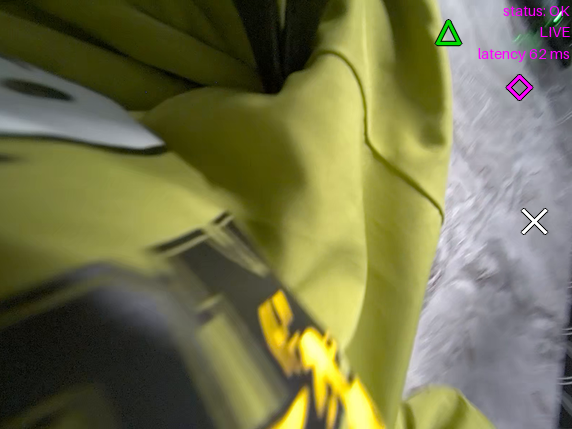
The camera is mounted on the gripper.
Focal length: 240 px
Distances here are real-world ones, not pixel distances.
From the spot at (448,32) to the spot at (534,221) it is 279 mm.
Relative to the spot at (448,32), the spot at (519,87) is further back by 74 mm.
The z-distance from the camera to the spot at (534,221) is 347 mm.
